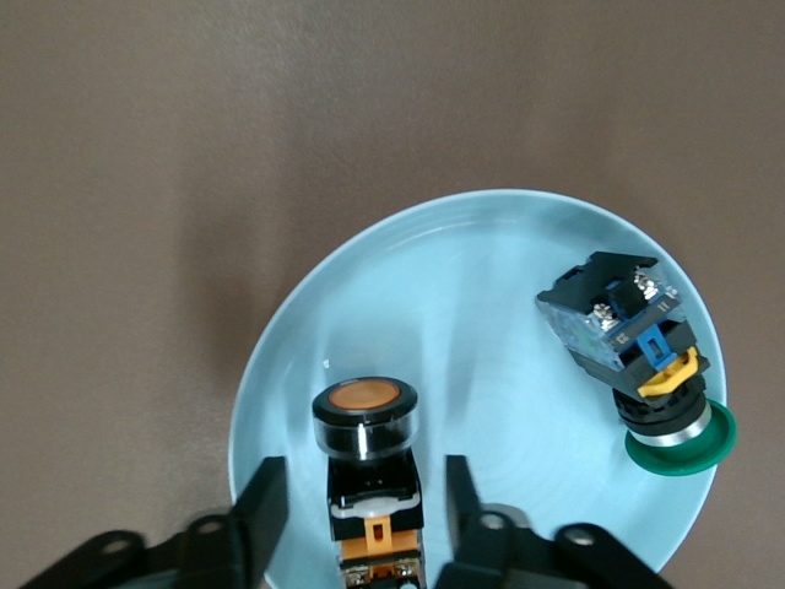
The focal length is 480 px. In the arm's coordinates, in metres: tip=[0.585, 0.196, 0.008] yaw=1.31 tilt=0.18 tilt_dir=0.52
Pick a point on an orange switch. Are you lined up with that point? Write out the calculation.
Orange switch: pixel (368, 423)
Going straight down, the gripper lands at: (366, 479)
Offset right in the picture ≈ 0.001 m
Offset up in the picture ≈ 0.029 m
Picture right, in the arm's axes = (cos(yaw), sin(yaw)) = (cos(1.31), sin(1.31)) = (0.258, 0.966)
Picture up, in the arm's axes = (-sin(yaw), cos(yaw)) = (-0.966, 0.258)
Move = offset right * picture right + offset up * picture up = 0.001 * (0.258, 0.966) + 0.029 * (-0.966, 0.258) = (-0.028, 0.008) m
Target = tip + move = (0.585, 0.196) + (-0.028, 0.008) = (0.557, 0.204) m
Distance to move = sqrt((-0.028)^2 + 0.008^2) = 0.029 m
Lined up (within 0.02 m)? 0.029 >= 0.02, so no
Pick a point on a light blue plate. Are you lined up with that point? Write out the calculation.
Light blue plate: pixel (491, 405)
Going straight down, the gripper lands at: (366, 479)
Offset right in the picture ≈ 0.049 m
Offset up in the picture ≈ 0.016 m
Picture right, in the arm's axes = (cos(yaw), sin(yaw)) = (cos(1.31), sin(1.31)) = (0.258, 0.966)
Picture up, in the arm's axes = (-sin(yaw), cos(yaw)) = (-0.966, 0.258)
Move = offset right * picture right + offset up * picture up = 0.049 * (0.258, 0.966) + 0.016 * (-0.966, 0.258) = (-0.003, 0.051) m
Target = tip + move = (0.585, 0.196) + (-0.003, 0.051) = (0.582, 0.247) m
Distance to move = sqrt((-0.003)^2 + 0.051^2) = 0.051 m
Lined up (within 0.02 m)? 0.051 >= 0.02, so no
